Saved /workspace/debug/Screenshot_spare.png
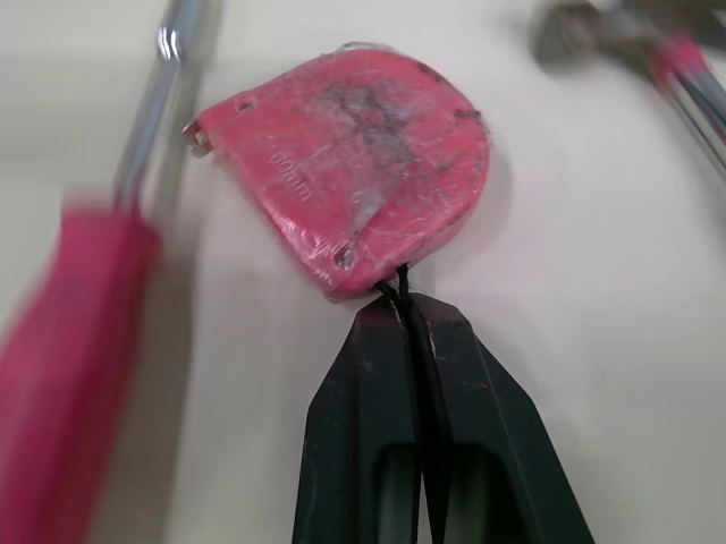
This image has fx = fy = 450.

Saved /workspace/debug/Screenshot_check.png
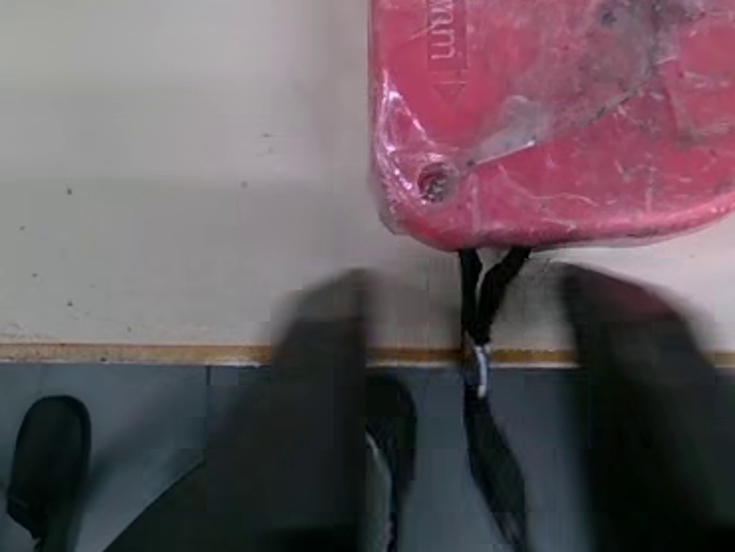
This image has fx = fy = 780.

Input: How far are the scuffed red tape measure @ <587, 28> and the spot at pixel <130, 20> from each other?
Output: 0.066 meters
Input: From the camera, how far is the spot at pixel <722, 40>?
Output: 0.093 meters
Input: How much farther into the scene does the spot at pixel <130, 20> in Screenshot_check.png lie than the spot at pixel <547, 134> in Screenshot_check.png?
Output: 0.021 meters
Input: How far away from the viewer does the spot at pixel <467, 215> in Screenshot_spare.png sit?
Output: 0.103 meters
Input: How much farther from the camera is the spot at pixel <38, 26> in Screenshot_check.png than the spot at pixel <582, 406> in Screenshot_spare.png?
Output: 0.020 meters
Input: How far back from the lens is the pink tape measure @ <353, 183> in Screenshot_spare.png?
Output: 0.097 meters
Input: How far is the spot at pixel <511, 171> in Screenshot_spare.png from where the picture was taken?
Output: 0.118 meters
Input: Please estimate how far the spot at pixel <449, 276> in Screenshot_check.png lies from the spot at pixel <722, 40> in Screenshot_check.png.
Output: 0.046 meters
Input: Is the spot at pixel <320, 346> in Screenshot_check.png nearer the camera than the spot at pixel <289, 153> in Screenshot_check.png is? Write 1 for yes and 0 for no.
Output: 1
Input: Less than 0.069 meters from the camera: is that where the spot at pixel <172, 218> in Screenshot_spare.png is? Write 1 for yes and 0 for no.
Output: 0
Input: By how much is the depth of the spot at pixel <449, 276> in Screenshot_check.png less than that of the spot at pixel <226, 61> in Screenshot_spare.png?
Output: 0.022 meters
